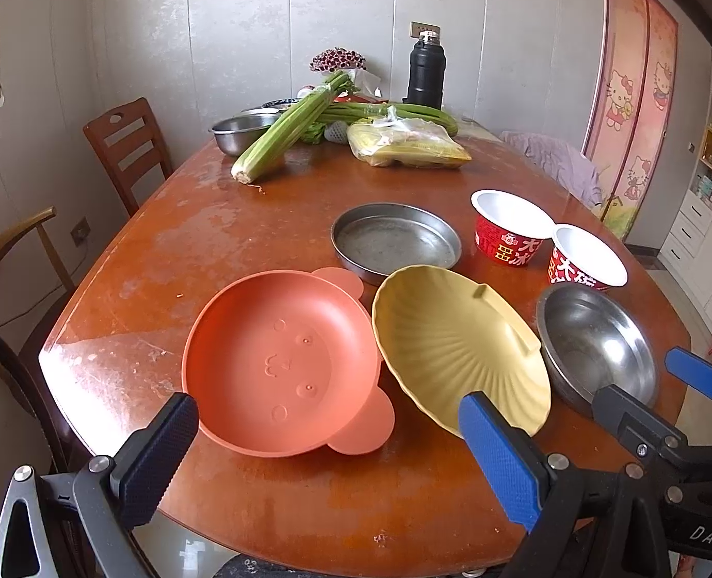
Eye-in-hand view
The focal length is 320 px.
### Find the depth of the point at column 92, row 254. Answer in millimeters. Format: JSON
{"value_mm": 959}

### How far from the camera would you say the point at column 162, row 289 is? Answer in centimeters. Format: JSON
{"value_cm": 28.1}

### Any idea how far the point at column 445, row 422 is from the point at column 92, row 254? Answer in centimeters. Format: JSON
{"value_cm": 139.3}

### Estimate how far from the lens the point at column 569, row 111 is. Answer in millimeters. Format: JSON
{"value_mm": 1166}

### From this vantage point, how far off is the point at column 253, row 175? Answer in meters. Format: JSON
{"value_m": 0.448}

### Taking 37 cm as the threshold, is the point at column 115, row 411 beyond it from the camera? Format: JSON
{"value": false}

